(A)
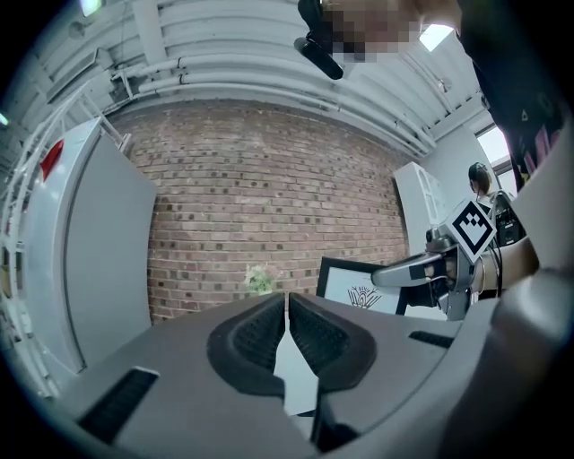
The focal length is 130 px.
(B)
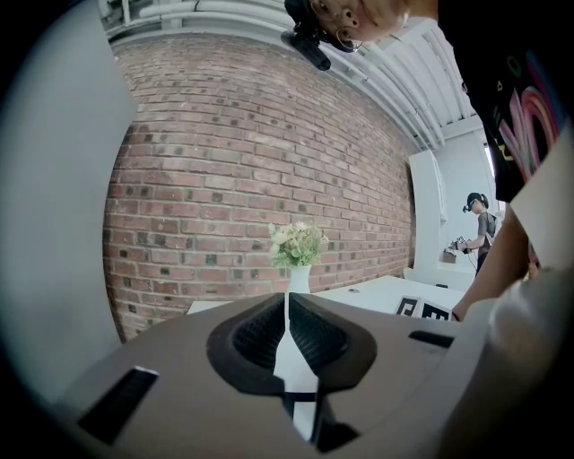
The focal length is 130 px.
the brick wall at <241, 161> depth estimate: 52.5 centimeters
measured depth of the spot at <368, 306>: 48.5 centimeters
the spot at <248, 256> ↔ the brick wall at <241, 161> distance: 39.9 centimeters
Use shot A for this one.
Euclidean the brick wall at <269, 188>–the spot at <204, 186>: 44.8 centimeters
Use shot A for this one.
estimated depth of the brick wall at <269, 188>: 92.3 centimeters
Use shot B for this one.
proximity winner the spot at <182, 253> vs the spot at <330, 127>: the spot at <182, 253>
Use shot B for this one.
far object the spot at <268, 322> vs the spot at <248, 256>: the spot at <248, 256>
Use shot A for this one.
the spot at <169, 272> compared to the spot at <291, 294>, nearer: the spot at <291, 294>
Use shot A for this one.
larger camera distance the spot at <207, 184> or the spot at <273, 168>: the spot at <273, 168>
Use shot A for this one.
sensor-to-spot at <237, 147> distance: 92.3 centimeters
